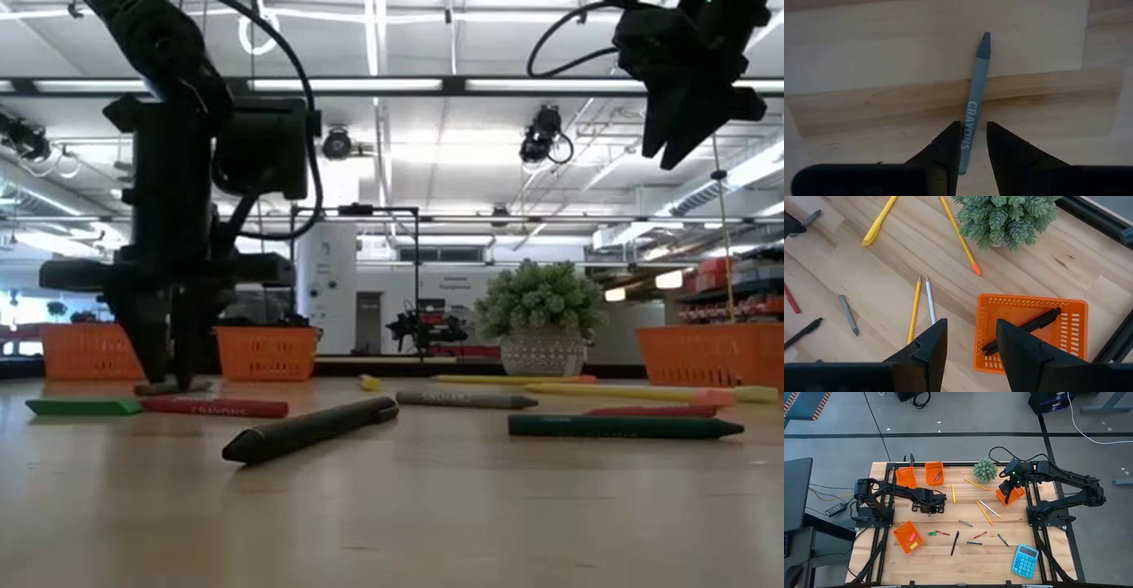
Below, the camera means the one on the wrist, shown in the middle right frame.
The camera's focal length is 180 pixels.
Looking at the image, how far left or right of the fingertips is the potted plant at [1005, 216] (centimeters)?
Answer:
Right 4.8 centimeters.
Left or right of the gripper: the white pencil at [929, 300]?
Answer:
Left.
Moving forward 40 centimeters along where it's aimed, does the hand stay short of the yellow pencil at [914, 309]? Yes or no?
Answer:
No.
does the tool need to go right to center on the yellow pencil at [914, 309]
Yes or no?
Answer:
No.
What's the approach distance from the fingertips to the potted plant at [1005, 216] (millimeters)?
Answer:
138 millimeters.
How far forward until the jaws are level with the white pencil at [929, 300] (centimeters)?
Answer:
20.6 centimeters.
